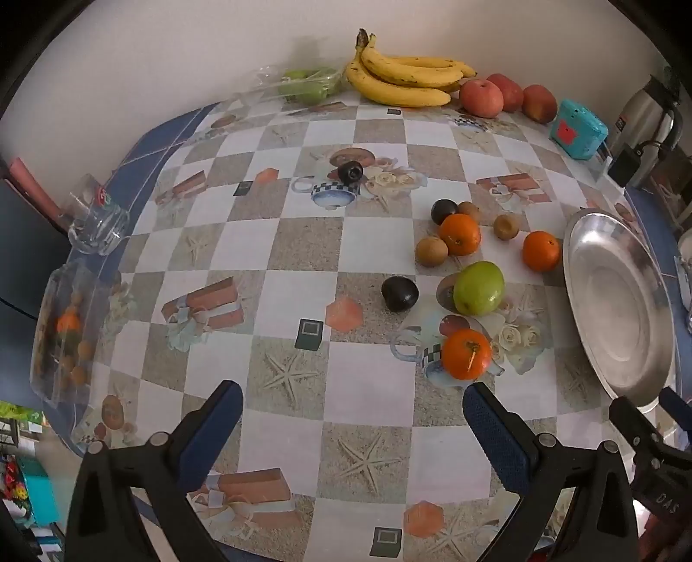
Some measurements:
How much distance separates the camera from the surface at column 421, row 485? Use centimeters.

Roughly 16.0 centimeters.

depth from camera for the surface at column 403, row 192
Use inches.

Close to 10.2 inches.

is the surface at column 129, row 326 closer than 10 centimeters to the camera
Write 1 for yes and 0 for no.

0

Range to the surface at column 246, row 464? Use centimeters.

Roughly 17.5 centimeters from the viewpoint.

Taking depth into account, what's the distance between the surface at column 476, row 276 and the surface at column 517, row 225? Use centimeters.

Just about 8.8 centimeters.

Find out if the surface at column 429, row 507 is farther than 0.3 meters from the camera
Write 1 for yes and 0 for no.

0

